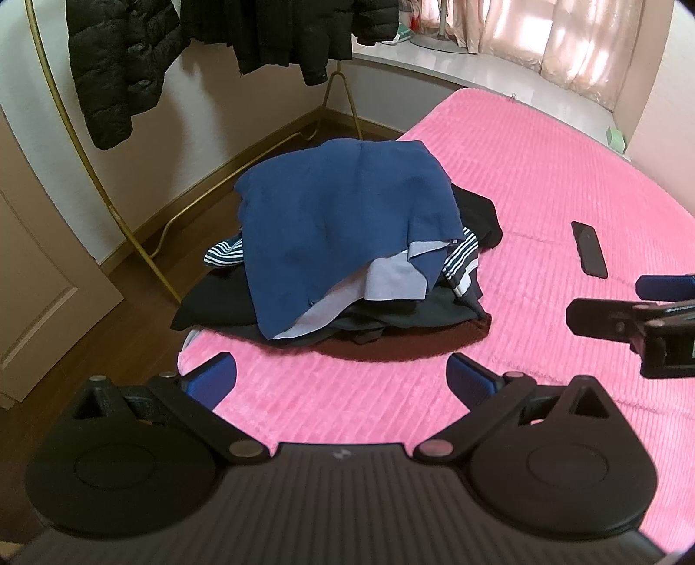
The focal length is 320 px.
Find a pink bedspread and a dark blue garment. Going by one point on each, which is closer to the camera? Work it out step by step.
Pink bedspread: at (544, 175), depth ≈ 68.2 cm
Dark blue garment: at (319, 212), depth ≈ 39.6 cm
Depths: 39.6 < 68.2
Closer to the camera: dark blue garment
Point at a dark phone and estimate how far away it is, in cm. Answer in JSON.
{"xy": [585, 234], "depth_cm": 56.7}
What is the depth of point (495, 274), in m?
0.521
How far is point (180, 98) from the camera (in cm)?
97.9
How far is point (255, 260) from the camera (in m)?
0.423
